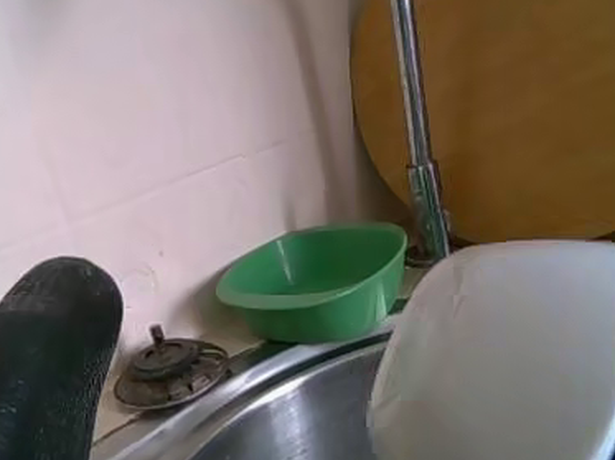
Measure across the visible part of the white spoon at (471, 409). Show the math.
Physical size ≈ 2.7 cm
Edge pixels: (377, 381), (612, 451)
Apparent size = √((612 − 377)² + (451 − 381)²) = 245 px
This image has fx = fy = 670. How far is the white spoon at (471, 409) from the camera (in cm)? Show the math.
Depth = focal length × physical size / apparent size = 670 × 2.7 / 245 = 7.4 cm
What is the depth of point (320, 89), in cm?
56.3
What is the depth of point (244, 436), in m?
0.381
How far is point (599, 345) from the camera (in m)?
0.065
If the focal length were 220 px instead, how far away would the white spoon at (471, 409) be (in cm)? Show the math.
Depth = focal length × physical size / apparent size = 220 × 2.7 / 245 = 2.4 cm
